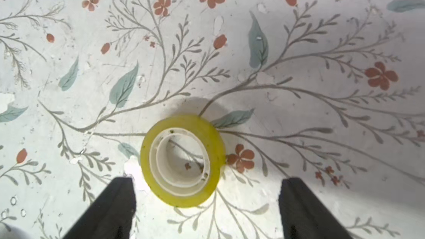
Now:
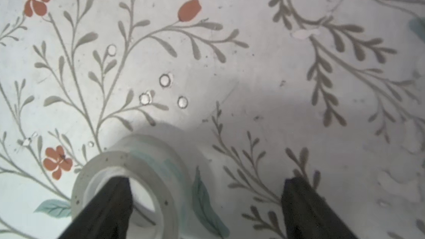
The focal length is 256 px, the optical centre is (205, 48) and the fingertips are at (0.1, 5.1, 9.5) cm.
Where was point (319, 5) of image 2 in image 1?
[80, 143]
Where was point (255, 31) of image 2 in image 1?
[53, 163]
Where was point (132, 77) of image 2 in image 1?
out of view
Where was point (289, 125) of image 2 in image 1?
[75, 216]
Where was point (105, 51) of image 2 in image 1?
out of view
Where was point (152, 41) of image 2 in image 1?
[5, 178]
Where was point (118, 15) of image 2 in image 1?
out of view
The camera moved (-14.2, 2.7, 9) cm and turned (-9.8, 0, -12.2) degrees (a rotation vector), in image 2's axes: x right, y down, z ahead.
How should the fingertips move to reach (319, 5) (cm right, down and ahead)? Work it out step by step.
In image 1: (80, 143)
Lens distortion: small
With the camera's turn undone = (80, 143) rotated by (9.8, 0, 12.2) degrees = (73, 69)
Disparity in x = 73 - 319 = -246 px
Pixels from centre = 73 - 205 = -132 px
Depth = (focal length * move right - pixels from centre * move ahead) / disparity = (256 * (-14.2) - (-132) * 9) / (-246) = (-3635.2 - (-1188)) / (-246) = -2447.2 / (-246) = 9.9 cm
Right of the camera = (x - centre x) * depth / focal length = (319 - 205) * 9.9 / 256 = 4.4 cm
Down from the camera = (y - centre y) * depth / focal length = (5 - 48) * 9.9 / 256 = -1.7 cm
Offset = (right, down, depth) - fingertips = (4.4, -1.7, 9.9) - (0.1, 5.1, 9.5) = (4.3, -6.8, 0.4) cm
If I closed now, would that point be between the fingertips? no
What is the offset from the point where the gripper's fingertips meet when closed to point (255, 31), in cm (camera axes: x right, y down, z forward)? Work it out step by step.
In image 1: (53, 163)
Lens distortion: small
With the camera's turn undone = (53, 163) rotated by (9.8, 0, 12.2) degrees = (45, 82)
Disparity in x = 45 - 255 = -210 px
Pixels from centre = 45 - 205 = -160 px
Depth = (focal length * move right - pixels from centre * move ahead) / disparity = (256 * (-14.2) - (-160) * 9) / (-210) = (-3635.2 - (-1440)) / (-210) = -2195.2 / (-210) = 10.5 cm
Right of the camera = (x - centre x) * depth / focal length = (255 - 205) * 10.5 / 256 = 2.1 cm
Down from the camera = (y - centre y) * depth / focal length = (31 - 48) * 10.5 / 256 = -0.7 cm
Offset = (right, down, depth) - fingertips = (2.1, -0.7, 10.5) - (0.1, 5.1, 9.5) = (2.0, -5.8, 1.0) cm
If I closed now, would that point be between the fingertips? no
